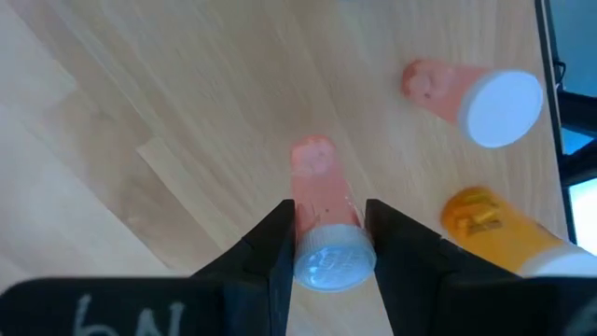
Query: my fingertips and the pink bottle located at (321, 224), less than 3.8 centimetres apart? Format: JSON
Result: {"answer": true}
